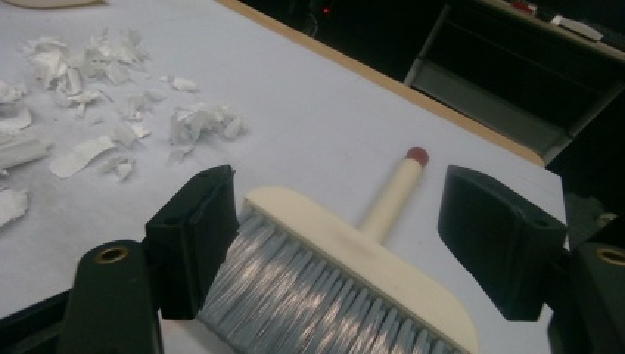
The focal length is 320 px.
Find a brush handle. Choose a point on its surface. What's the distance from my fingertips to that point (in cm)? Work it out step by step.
Where the fingertips would meet: pixel (337, 195), depth ≈ 11.2 cm
Brush handle: pixel (386, 208), depth ≈ 26.5 cm
Forward = object depth − fingertip depth = 26.5 − 11.2 = 15.3 cm
Right of the fingertips ≈ 5.3 cm
Down from the fingertips ≈ 2.0 cm
Distance = √(forward² + right² + down²) = √(15.3² + 5.3² + 2.0²) = 16.3 cm
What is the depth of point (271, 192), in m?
0.223
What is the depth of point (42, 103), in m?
0.246
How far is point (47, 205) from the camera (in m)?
0.187
